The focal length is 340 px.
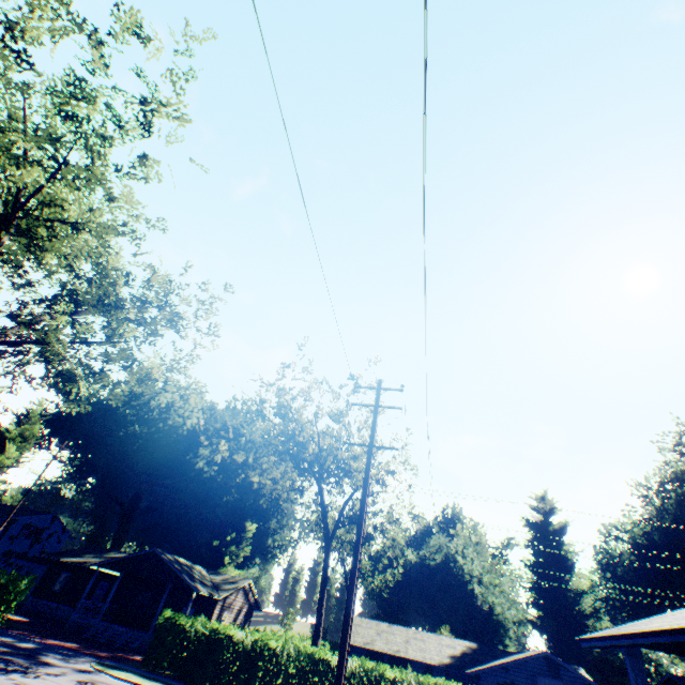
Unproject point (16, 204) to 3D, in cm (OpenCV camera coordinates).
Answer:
(-1377, -581, 1447)

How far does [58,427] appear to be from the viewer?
56875mm

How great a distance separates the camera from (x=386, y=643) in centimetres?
3109

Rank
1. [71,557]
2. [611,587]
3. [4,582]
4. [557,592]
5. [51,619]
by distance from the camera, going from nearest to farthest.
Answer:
1. [4,582]
2. [51,619]
3. [71,557]
4. [557,592]
5. [611,587]

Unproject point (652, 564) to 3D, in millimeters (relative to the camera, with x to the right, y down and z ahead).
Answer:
(33360, 23911, 36875)

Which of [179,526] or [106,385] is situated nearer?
[106,385]

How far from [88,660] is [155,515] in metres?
37.9

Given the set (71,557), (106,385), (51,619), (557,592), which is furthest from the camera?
(557,592)

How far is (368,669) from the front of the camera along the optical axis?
19.2 m

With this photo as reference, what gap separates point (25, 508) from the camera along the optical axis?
54375mm

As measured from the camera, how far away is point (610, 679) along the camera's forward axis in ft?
114

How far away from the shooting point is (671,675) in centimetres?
2997

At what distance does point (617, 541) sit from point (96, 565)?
55.8 metres

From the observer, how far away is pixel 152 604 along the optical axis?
33.1 meters

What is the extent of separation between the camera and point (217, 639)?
21016 millimetres

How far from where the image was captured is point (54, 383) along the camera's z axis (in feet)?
46.9

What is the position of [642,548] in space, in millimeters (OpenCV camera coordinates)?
(32214, 22107, 36750)

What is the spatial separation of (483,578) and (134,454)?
61.5 m

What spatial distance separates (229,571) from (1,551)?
102ft

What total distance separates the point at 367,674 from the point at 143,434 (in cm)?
4738

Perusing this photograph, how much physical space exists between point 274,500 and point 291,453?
30.4 m

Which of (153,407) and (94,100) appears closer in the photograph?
(94,100)

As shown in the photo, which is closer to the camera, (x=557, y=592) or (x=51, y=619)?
(x=51, y=619)
